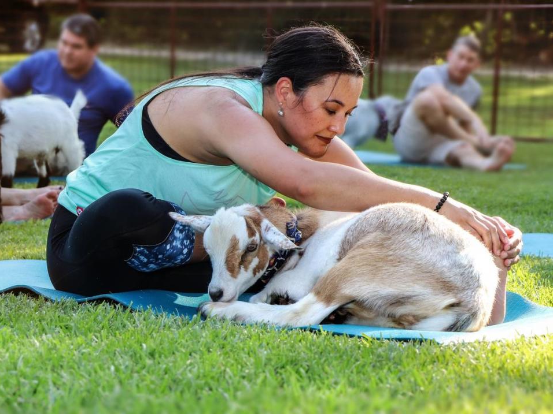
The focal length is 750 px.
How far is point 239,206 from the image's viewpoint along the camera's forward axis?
11.9 feet

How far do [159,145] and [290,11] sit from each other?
10.3 meters

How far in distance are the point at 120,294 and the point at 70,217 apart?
59cm

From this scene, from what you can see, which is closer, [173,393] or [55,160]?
[173,393]

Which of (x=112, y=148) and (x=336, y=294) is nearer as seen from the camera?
(x=336, y=294)

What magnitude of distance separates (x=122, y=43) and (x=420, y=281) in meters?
15.8

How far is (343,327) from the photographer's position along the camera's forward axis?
314 cm

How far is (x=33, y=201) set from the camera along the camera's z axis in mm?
5753

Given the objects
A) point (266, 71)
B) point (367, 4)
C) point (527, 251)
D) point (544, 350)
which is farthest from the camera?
point (367, 4)

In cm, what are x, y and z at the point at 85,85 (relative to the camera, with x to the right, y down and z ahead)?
(-210, -134, 822)

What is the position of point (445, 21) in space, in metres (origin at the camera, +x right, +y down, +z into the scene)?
(2.87, -3.17, 12.70)

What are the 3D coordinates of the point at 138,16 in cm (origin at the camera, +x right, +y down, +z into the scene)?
(-340, -470, 1839)

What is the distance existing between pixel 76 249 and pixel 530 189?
16.4 feet

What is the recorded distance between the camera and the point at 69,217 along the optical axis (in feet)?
12.9

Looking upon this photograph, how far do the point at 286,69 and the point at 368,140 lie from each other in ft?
22.7

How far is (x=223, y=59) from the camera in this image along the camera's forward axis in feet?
65.4

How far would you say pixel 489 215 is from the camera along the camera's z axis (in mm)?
6196

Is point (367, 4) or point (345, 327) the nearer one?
point (345, 327)

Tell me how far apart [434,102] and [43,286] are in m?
6.79

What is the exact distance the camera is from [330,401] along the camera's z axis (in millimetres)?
2168

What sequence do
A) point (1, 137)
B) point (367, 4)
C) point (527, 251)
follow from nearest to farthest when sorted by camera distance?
point (527, 251)
point (1, 137)
point (367, 4)

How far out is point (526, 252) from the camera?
16.4 feet

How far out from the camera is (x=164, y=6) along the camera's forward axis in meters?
11.8
